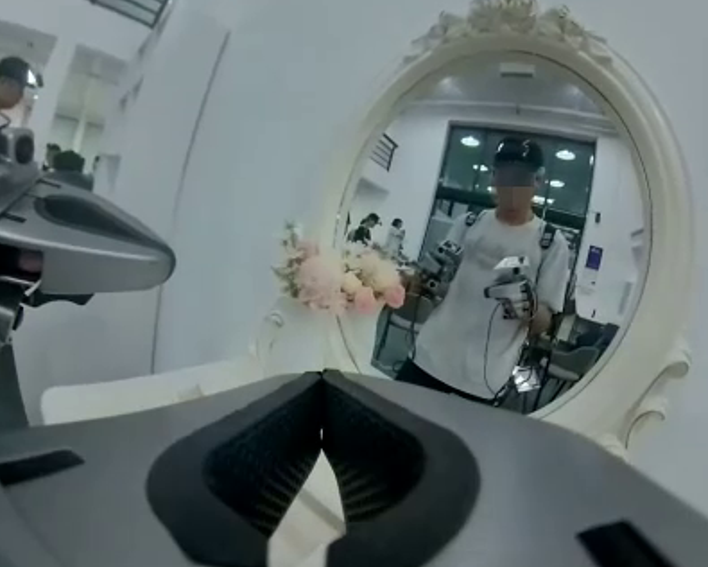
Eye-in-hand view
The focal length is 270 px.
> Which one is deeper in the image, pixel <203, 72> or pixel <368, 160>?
Pixel <203, 72>.
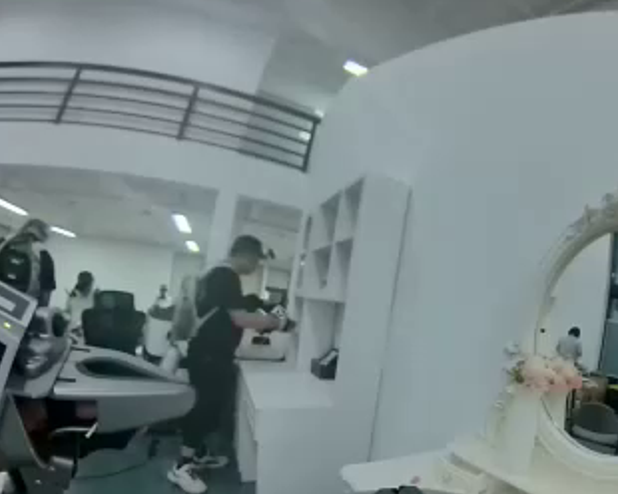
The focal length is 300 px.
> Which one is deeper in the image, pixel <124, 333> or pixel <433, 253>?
Pixel <124, 333>.
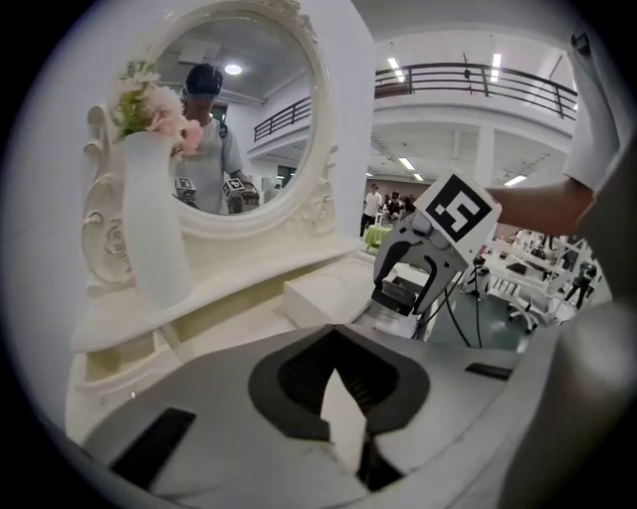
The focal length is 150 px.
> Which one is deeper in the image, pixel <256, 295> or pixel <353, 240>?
Pixel <353, 240>.
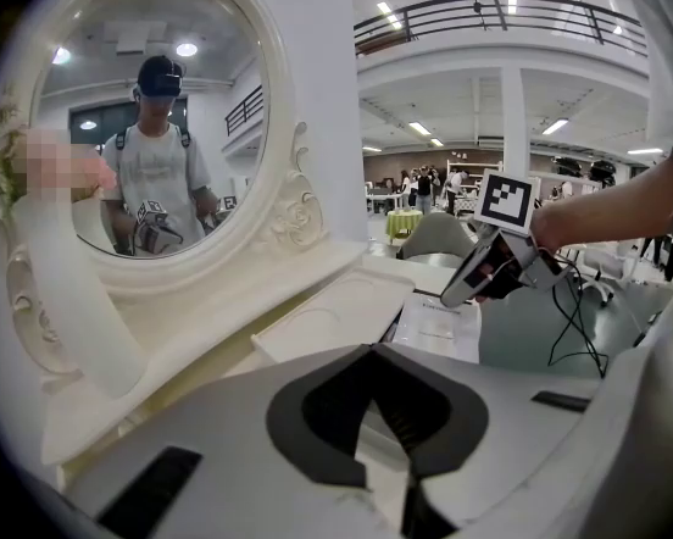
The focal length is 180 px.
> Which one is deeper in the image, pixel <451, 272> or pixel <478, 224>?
Pixel <451, 272>.
